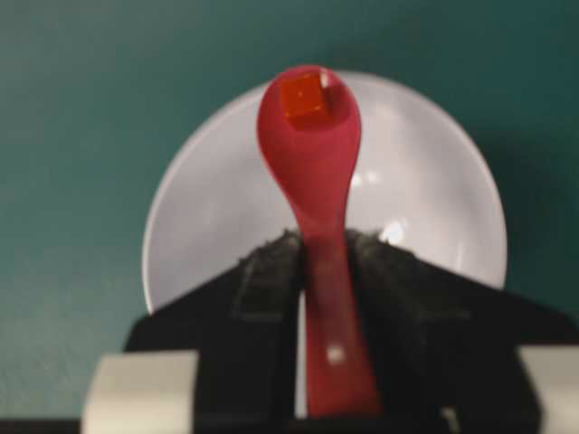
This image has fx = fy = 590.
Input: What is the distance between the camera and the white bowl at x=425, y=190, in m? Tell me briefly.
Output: 0.271 meters from the camera.
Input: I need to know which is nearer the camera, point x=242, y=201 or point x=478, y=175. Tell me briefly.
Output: Point x=478, y=175, I think.
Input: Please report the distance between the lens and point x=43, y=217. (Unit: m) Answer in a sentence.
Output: It's about 0.369 meters away.
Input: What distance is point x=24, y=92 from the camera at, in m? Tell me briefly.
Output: About 0.404 meters.
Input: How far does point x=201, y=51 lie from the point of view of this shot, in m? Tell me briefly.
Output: Depth: 0.372 meters.
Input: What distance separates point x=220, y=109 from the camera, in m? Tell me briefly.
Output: About 0.355 meters.
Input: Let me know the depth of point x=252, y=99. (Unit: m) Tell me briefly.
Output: Roughly 0.275 meters from the viewpoint.
